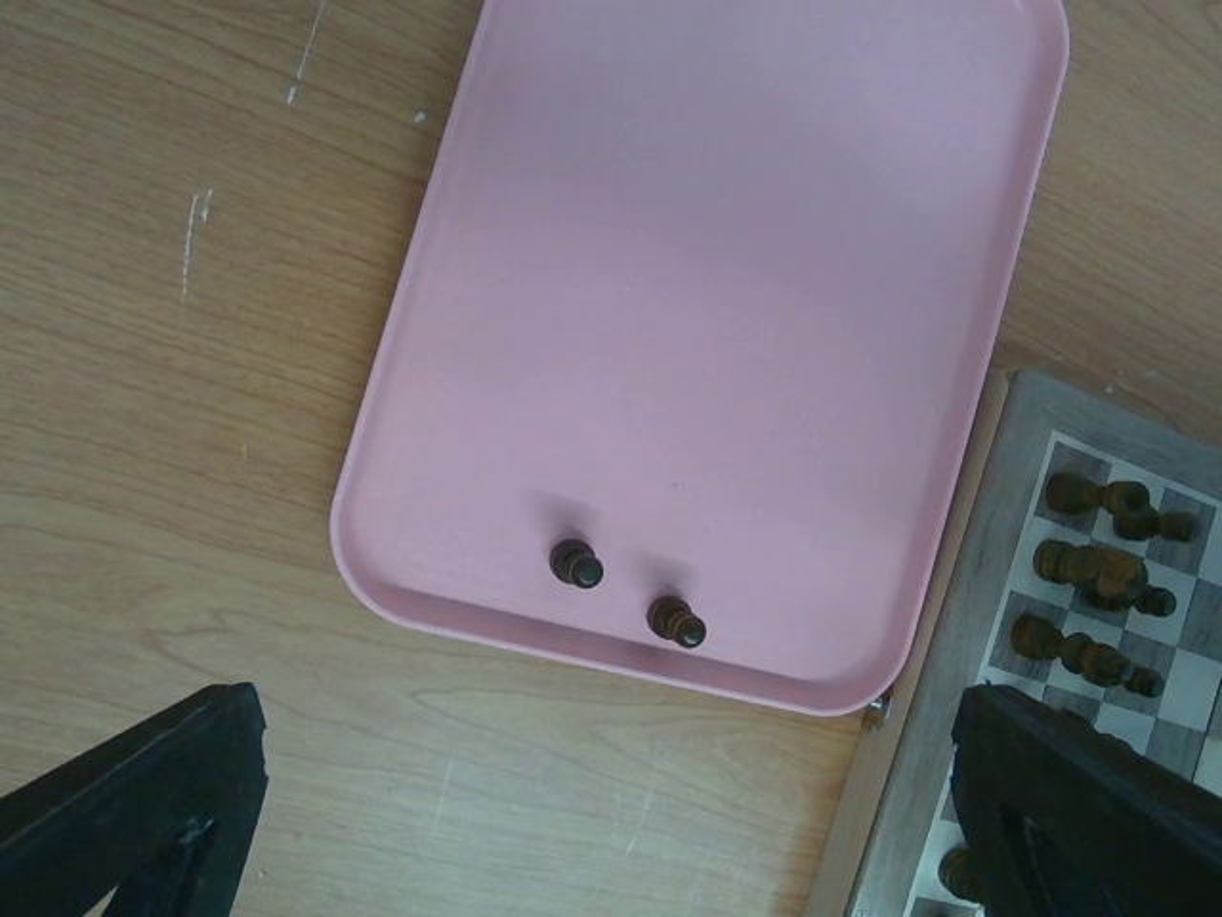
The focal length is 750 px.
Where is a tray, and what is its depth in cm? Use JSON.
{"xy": [726, 287], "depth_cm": 27.6}
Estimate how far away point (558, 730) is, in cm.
26.9
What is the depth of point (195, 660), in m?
0.237
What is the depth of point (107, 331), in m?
0.227
